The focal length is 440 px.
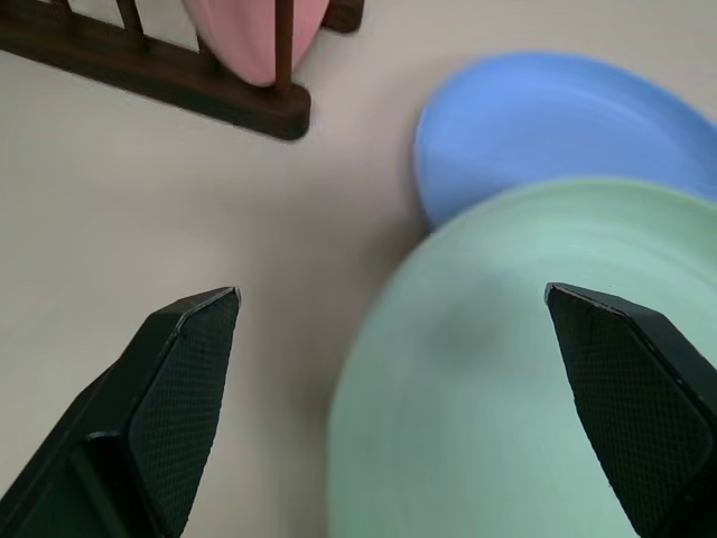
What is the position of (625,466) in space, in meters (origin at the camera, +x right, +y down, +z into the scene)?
(0.046, 0.033, 0.073)

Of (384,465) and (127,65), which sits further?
(127,65)

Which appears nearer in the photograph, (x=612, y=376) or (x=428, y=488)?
(x=612, y=376)

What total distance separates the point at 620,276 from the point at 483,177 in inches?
3.26

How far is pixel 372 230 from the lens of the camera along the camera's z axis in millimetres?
215

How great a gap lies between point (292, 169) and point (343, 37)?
4.55 inches

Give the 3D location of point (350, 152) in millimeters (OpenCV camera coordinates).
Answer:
(-1, -63, 239)

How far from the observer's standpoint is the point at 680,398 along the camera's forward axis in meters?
0.06

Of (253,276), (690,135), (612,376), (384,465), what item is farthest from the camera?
(690,135)

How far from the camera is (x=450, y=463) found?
0.486 ft

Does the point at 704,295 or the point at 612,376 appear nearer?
the point at 612,376

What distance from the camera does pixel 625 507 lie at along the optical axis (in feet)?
0.24

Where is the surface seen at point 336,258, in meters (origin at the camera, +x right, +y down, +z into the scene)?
(-0.007, -0.005, 0.205)

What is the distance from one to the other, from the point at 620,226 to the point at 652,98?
16.2 centimetres

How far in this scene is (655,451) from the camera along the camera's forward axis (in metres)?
0.07

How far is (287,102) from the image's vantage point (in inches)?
8.86

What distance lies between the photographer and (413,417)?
0.15 metres

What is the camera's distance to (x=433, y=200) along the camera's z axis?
0.22m

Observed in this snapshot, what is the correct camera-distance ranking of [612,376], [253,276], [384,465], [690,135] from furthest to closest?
1. [690,135]
2. [253,276]
3. [384,465]
4. [612,376]

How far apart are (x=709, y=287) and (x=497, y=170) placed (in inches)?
4.22

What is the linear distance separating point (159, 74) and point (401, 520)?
230mm

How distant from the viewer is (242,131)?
0.24 metres

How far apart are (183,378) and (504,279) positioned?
0.12 metres
